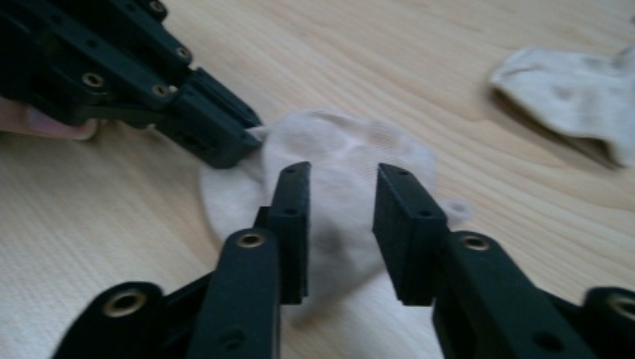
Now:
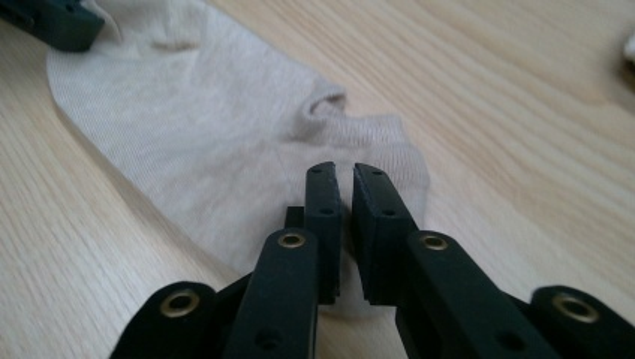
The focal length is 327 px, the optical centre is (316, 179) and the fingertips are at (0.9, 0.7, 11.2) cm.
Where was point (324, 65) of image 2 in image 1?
[267, 100]
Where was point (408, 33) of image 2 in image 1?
[334, 74]
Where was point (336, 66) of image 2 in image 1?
[277, 101]
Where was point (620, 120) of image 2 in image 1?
[494, 131]
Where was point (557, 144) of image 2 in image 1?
[449, 150]
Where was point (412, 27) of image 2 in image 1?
[337, 70]
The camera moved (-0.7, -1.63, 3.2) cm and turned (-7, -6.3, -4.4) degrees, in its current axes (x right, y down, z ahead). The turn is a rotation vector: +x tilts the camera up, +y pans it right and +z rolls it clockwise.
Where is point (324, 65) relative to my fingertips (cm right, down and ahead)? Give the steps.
In image 1: (267, 100)
Lens distortion: small
With the camera's turn undone = (267, 100) rotated by (7, 6.3, 4.4) degrees = (310, 55)
Parallax in x = 310 - 324 = -14 px
Pixels from centre = 310 - 316 = -6 px
Depth = (focal length * move right - pixels from centre * move ahead) / parallax = (327 * (-0.7) - (-6) * 3.2) / (-14) = (-228.9 - (-19.2)) / (-14) = -209.7 / (-14) = 15.0 cm
Right of the camera = (x - centre x) * depth / focal length = (324 - 316) * 15.0 / 327 = 0.4 cm
Down from the camera = (y - centre y) * depth / focal length = (65 - 179) * 15.0 / 327 = -5.2 cm
From the fingertips = (right, down, depth) - fingertips = (0.4, -5.2, 15.0) - (0.9, 0.7, 11.2) = (-0.5, -5.9, 3.8) cm
Would the fingertips close on that exact spot? no
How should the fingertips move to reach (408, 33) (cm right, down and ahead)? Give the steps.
In image 1: (334, 74)
Lens distortion: small
With the camera's turn undone = (334, 74) rotated by (7, 6.3, 4.4) degrees = (382, 29)
Parallax in x = 382 - 408 = -26 px
Pixels from centre = 382 - 316 = 66 px
Depth = (focal length * move right - pixels from centre * move ahead) / parallax = (327 * (-0.7) - 66 * 3.2) / (-26) = (-228.9 - 211.2) / (-26) = -440.1 / (-26) = 16.9 cm
Right of the camera = (x - centre x) * depth / focal length = (408 - 316) * 16.9 / 327 = 4.8 cm
Down from the camera = (y - centre y) * depth / focal length = (33 - 179) * 16.9 / 327 = -7.5 cm
From the fingertips = (right, down, depth) - fingertips = (4.8, -7.5, 16.9) - (0.9, 0.7, 11.2) = (3.9, -8.2, 5.7) cm
Would the fingertips close on that exact spot? no
